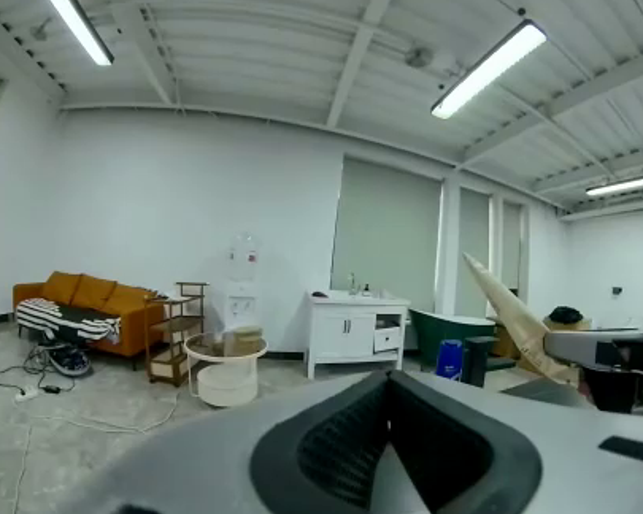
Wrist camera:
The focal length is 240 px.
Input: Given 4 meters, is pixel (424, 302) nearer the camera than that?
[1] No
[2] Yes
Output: [2]
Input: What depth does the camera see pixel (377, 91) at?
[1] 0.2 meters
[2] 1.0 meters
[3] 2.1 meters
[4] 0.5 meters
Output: [3]
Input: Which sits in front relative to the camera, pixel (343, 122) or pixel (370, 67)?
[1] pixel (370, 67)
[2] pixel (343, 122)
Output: [1]
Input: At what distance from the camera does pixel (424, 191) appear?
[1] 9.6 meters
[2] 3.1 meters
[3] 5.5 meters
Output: [2]
